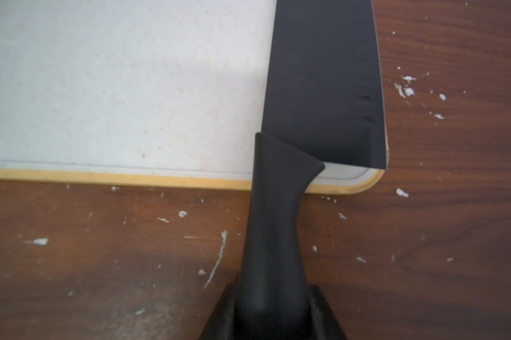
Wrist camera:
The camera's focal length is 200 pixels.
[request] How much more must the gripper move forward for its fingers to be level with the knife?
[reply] 6.1 centimetres
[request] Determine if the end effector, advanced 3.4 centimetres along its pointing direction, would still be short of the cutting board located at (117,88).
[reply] yes
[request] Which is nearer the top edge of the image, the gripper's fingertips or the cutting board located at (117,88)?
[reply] the cutting board located at (117,88)
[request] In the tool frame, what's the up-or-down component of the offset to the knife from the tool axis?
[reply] 6.3 centimetres up
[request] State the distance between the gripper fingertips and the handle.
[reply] 2.6 centimetres
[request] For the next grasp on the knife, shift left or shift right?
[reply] right
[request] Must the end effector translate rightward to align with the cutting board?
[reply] no
